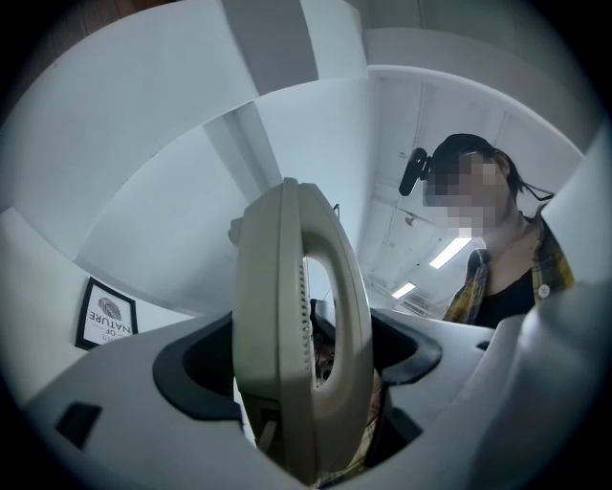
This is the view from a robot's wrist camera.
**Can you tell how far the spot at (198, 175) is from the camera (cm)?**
About 44.8 cm

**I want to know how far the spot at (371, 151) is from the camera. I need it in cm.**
About 127.4 cm

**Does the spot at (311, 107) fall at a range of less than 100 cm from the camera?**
Yes

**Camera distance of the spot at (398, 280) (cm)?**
About 313.0 cm

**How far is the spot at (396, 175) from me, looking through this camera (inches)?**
About 58.8 in

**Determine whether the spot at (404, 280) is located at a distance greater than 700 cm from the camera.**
No

